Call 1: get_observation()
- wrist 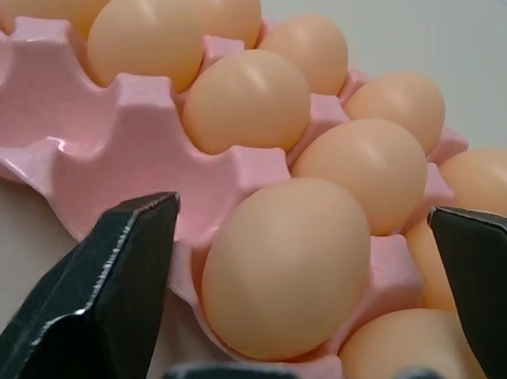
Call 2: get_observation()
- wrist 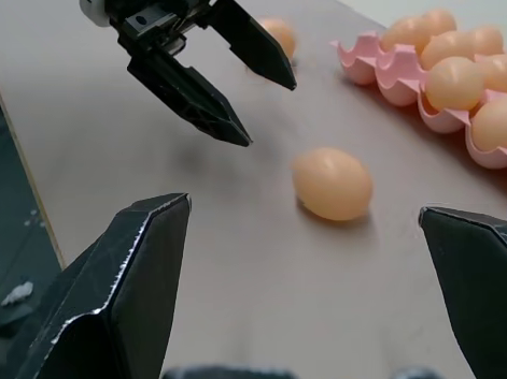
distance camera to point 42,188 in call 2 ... 256mm
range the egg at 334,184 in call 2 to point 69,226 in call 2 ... 148mm
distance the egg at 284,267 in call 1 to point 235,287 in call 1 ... 12mm
